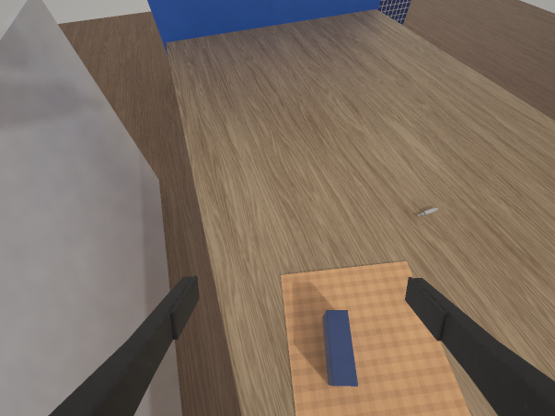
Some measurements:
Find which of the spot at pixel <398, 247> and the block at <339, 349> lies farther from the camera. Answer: the spot at pixel <398, 247>
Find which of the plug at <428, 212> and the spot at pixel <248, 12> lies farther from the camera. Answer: the spot at pixel <248, 12>
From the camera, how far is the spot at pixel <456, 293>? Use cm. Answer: about 43.8 cm
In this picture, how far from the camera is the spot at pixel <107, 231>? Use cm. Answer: about 82.8 cm
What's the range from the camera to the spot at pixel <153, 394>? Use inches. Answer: about 31.5 in
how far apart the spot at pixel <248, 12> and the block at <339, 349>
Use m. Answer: about 1.292 m
